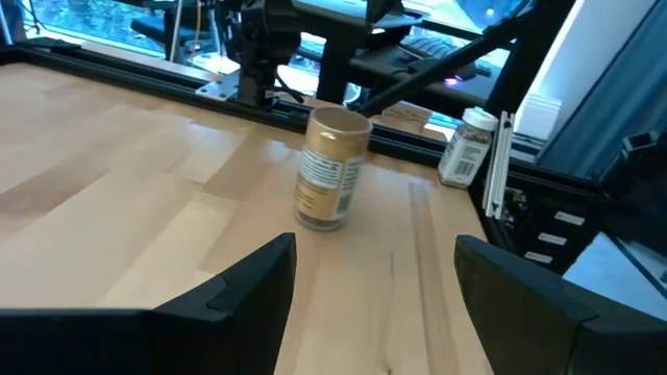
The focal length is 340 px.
1. Quick one: the lid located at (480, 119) relative to the gripper fingertips, in centimeters, axes x right, y down, z forward?
[18.0, -11.4, 33.3]
2. Give me the position of the tan-lidded jar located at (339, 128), taking the gripper's closed fingertip point as the reference, in centimeters along the camera axes (x right, y down, z forward).
[-0.8, -7.5, 19.2]
